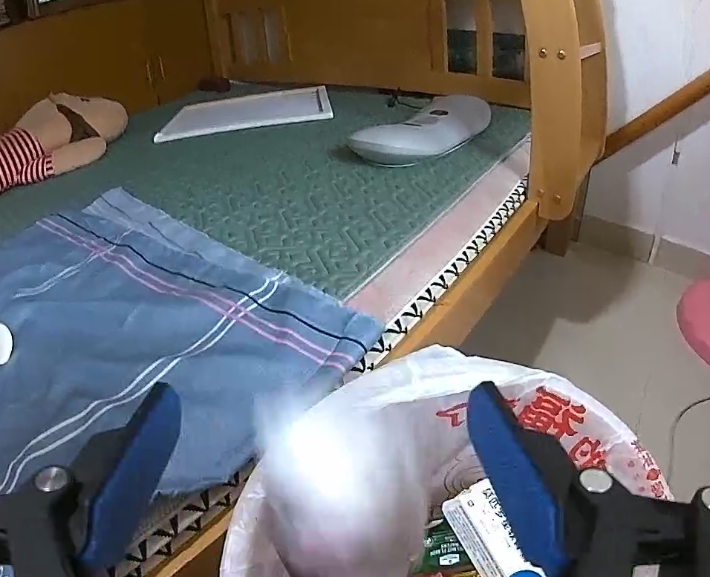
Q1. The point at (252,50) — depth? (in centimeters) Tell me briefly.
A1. The distance between the lens and the point at (252,50) is 157.7 cm.

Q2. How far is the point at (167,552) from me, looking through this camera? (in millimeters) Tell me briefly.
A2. In camera coordinates, the point at (167,552) has a depth of 286 mm.

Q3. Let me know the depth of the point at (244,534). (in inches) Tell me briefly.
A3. Seen from the camera, the point at (244,534) lies at a depth of 7.5 in.

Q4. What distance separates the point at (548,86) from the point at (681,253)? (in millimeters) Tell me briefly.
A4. The Euclidean distance from the point at (548,86) to the point at (681,253) measures 802 mm.

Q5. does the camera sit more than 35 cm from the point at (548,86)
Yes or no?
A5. Yes

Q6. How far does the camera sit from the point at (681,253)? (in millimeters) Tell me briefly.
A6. The point at (681,253) appears at a camera distance of 1071 mm.

